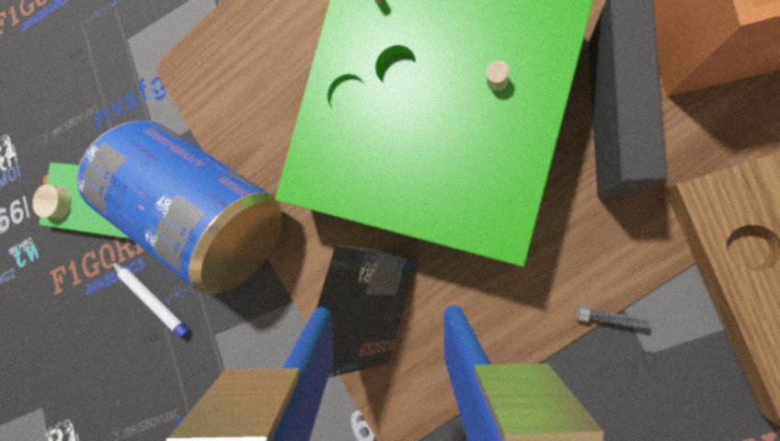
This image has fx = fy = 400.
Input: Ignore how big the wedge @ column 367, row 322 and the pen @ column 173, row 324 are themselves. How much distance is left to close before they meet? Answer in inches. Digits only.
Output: 5
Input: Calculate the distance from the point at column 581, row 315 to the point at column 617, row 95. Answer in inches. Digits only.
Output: 5
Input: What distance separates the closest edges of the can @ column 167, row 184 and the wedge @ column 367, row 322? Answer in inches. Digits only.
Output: 3
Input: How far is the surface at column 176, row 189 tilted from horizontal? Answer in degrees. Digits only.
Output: 24
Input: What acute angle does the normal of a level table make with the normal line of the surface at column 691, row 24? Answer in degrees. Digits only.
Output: 90
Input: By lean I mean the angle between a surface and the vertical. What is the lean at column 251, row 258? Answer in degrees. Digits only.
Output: 0
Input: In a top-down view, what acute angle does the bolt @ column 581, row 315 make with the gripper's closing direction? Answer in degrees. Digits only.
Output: 10
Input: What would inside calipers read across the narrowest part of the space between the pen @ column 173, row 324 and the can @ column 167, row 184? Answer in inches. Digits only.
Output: 2
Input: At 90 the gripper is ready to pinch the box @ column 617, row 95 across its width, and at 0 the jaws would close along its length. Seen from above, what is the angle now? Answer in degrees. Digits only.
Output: 89
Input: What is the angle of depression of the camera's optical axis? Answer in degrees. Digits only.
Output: 74
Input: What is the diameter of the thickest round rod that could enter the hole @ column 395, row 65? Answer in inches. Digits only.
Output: 1
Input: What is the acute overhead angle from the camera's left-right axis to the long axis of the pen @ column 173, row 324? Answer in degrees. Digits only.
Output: 36
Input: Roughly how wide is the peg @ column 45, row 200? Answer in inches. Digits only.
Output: 1
